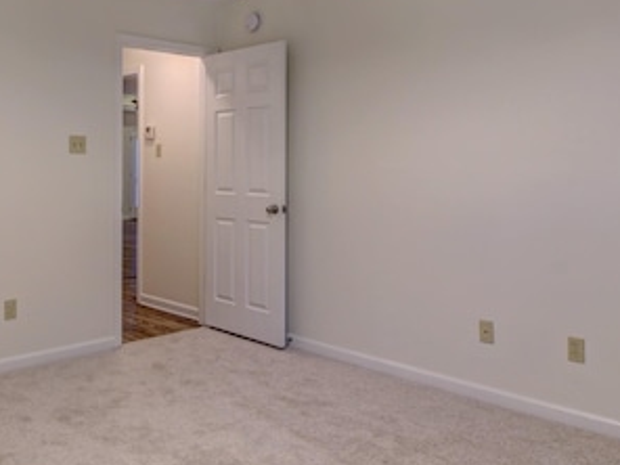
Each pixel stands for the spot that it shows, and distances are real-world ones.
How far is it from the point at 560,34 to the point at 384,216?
1.31 m

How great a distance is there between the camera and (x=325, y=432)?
300cm

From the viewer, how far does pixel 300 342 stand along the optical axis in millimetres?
4288

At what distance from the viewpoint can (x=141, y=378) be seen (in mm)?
3570

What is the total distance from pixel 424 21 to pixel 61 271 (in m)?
2.56

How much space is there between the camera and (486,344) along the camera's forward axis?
352cm

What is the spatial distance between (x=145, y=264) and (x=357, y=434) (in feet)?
9.66

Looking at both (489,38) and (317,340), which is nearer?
(489,38)

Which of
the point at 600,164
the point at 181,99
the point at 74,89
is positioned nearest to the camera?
the point at 600,164

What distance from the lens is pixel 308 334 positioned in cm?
425

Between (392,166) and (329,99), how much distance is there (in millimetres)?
614

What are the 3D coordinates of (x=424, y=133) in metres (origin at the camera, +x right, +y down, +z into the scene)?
(0.61, -0.56, 3.64)

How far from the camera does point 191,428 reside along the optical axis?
2947 millimetres

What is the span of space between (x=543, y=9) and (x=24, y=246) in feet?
9.94

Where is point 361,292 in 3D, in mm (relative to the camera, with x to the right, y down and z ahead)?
(285, 343, 3975)

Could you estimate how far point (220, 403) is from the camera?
3.26m

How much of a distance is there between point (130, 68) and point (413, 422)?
13.2ft

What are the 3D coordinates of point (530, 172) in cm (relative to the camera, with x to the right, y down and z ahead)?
(105, -30, 331)

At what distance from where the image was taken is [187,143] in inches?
195

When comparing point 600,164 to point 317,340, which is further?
point 317,340

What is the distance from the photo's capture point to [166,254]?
17.0 ft

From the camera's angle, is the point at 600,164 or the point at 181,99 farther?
the point at 181,99

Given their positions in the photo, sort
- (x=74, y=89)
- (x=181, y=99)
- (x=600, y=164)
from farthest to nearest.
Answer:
(x=181, y=99) → (x=74, y=89) → (x=600, y=164)
